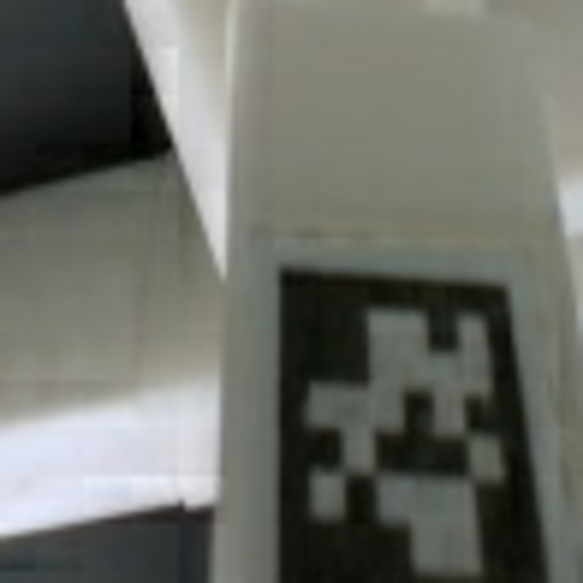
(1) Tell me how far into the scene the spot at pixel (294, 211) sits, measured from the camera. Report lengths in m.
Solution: 0.083
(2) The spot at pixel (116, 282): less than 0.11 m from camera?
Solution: No.
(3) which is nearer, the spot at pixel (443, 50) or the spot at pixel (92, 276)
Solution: spot at pixel (443, 50)
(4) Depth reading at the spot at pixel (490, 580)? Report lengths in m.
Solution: 0.068
